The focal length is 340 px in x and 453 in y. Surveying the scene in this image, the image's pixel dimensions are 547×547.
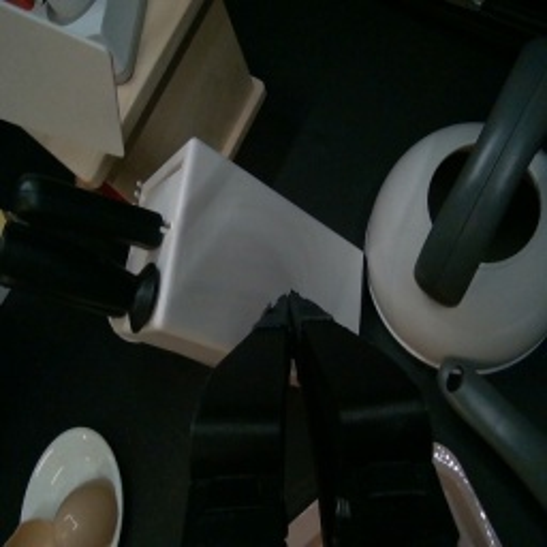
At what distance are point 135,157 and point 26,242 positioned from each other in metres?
0.13

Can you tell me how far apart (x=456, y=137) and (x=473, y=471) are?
14.7 cm

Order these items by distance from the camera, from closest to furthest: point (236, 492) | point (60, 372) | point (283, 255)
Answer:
1. point (236, 492)
2. point (283, 255)
3. point (60, 372)

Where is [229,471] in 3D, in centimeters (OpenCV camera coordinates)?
(-1.0, 3.2, 7.1)

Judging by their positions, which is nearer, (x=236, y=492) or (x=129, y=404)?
(x=236, y=492)

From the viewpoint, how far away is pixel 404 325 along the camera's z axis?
21.1 cm

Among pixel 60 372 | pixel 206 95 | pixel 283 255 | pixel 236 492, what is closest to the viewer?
pixel 236 492

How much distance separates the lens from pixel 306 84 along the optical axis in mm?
308

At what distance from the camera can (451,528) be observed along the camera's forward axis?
0.07 metres

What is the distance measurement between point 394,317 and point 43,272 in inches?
7.41

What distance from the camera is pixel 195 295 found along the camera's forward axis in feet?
0.48

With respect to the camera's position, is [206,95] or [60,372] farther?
[60,372]

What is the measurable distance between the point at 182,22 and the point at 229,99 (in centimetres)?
7.2

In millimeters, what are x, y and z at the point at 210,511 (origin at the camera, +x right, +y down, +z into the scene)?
(-13, 37, 68)

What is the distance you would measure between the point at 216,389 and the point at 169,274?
69 mm

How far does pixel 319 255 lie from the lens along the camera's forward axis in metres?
0.20

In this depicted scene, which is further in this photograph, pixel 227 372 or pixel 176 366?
pixel 176 366

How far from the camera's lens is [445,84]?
0.27m

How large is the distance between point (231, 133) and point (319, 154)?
79mm

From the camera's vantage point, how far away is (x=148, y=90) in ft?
0.70

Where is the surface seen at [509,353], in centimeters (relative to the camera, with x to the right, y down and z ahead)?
(13.6, 3.6, 19.3)

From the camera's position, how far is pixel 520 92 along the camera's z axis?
0.435ft

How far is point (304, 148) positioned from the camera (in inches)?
11.44
